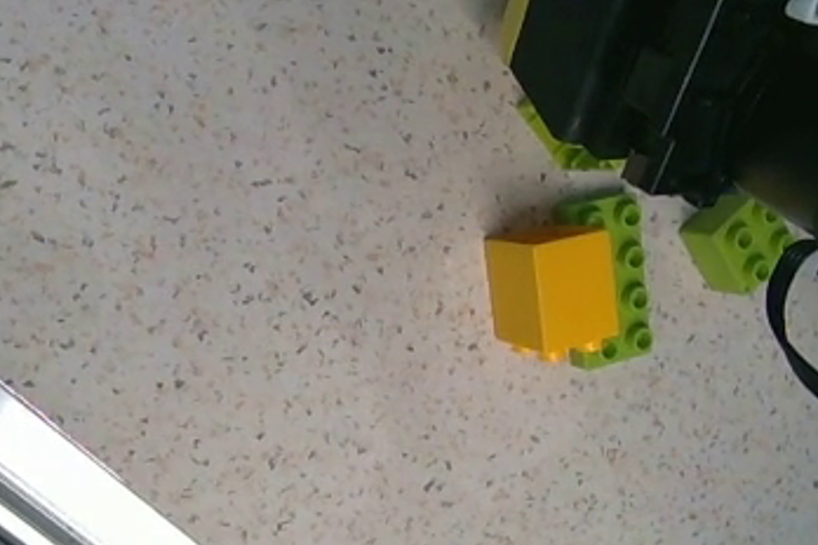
Seen from the camera, does reaching the small light green brick at (739, 240) from its left put the hand between the yellow lego at (551, 271) and the small light green brick at (739, 240)?
yes

To stop the yellow lego at (551, 271) from being pushed sideways into the small light green brick at (739, 240), which side of the yellow lego at (551, 271) should a stopper go on, right or left, as the camera sees it?
right

